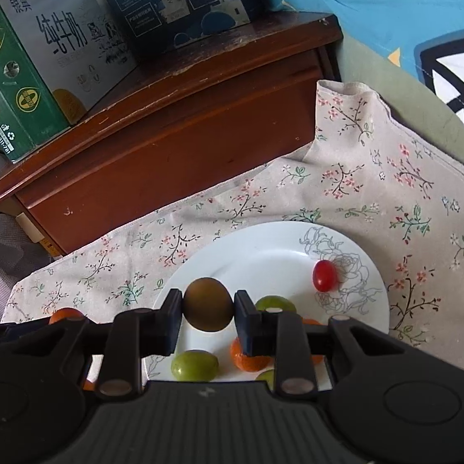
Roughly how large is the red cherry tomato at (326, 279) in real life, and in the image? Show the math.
Actual span ~ 2.6 cm
Edges: (326, 259), (326, 292)
Span in the image = 292 - 259 = 33 px
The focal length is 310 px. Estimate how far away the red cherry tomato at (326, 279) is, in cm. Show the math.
Distance = focal length * actual span / span in the image = 310 * 2.6 / 33 = 24.4 cm
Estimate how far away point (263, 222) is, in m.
0.318
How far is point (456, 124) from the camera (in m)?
0.142
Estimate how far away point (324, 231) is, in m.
0.266
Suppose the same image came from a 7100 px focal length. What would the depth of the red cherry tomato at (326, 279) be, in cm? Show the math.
Distance = focal length * actual span / span in the image = 7100 * 2.6 / 33 = 559.4 cm
